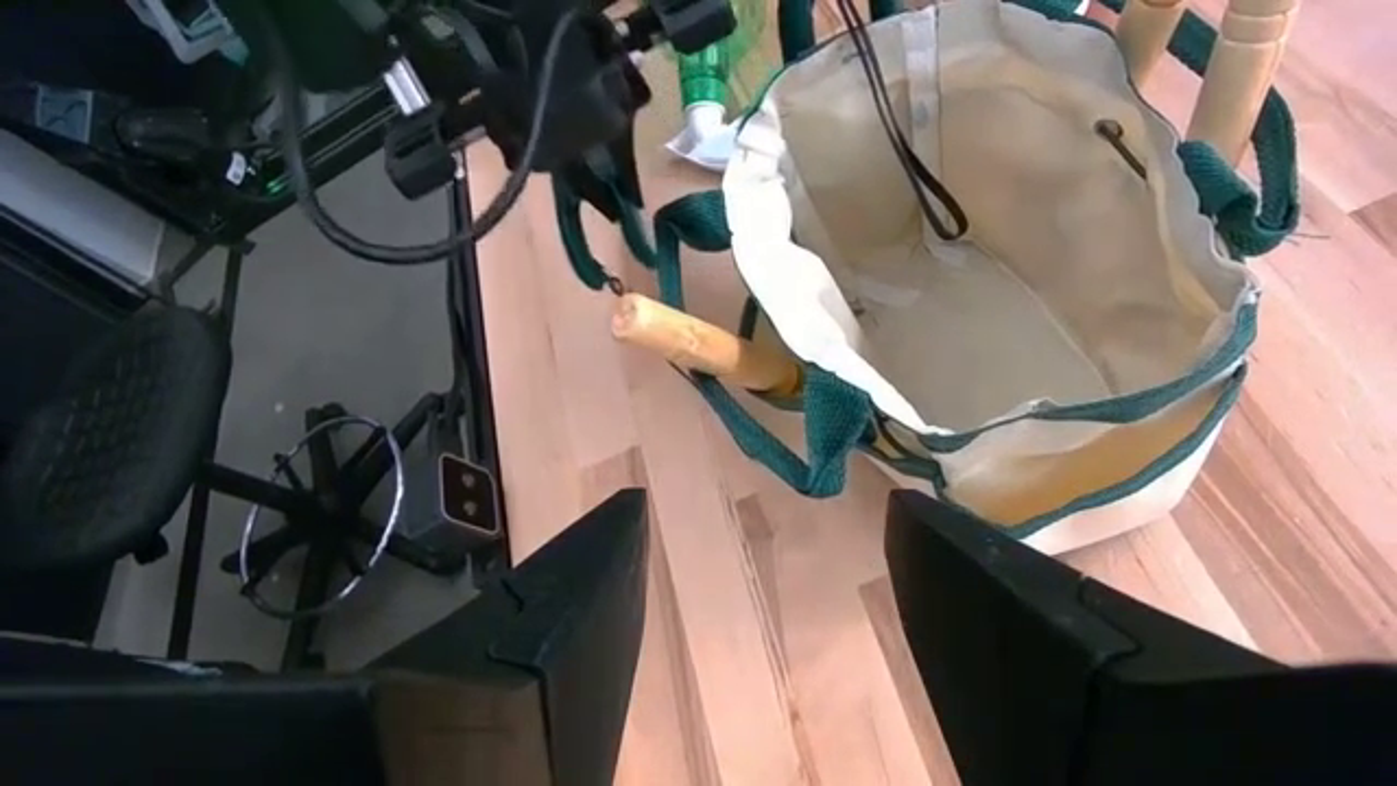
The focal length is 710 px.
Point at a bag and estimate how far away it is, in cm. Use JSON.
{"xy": [1020, 346], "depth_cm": 34.5}
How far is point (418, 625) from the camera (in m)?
1.449
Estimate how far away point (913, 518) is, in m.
0.093
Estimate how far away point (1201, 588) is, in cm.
27.7
